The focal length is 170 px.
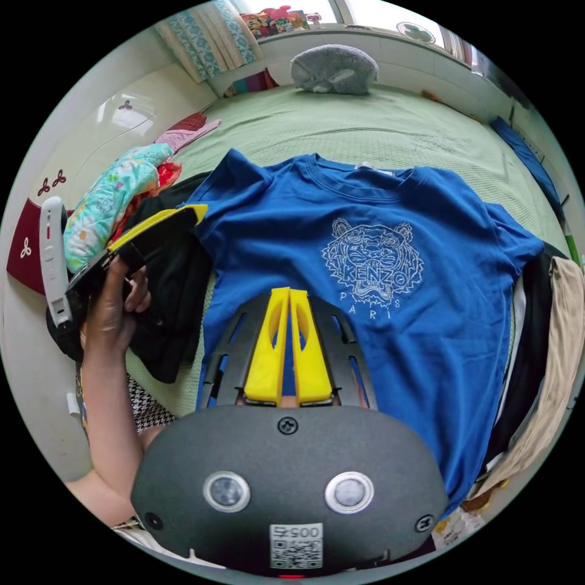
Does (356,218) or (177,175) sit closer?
(356,218)

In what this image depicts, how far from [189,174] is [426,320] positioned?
2.123 feet

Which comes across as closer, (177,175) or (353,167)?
(353,167)

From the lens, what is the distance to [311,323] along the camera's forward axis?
0.299 ft

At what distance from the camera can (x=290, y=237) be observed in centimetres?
22.0

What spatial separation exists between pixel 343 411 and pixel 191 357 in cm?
24.9

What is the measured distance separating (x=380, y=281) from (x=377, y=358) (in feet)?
0.287

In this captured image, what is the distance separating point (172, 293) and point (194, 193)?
0.179 metres

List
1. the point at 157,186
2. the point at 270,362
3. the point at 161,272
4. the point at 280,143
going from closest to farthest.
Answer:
1. the point at 270,362
2. the point at 161,272
3. the point at 280,143
4. the point at 157,186

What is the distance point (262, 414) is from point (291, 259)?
183 millimetres

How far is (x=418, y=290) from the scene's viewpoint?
170 millimetres

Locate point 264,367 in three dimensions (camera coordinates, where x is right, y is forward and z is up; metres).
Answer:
(-0.011, 0.069, -0.030)

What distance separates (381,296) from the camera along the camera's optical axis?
179mm

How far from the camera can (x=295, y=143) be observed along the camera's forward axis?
0.289m

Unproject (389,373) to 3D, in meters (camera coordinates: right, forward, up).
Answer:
(0.108, 0.156, -0.083)

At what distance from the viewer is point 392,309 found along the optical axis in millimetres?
172

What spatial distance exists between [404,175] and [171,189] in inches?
18.17

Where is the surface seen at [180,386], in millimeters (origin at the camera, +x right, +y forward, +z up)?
(-187, 229, -153)

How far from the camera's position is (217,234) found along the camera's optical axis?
0.223 meters

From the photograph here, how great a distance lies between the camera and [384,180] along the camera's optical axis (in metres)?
0.199

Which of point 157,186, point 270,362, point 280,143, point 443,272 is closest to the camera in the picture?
point 270,362

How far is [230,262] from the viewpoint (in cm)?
23.2

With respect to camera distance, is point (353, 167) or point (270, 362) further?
point (353, 167)
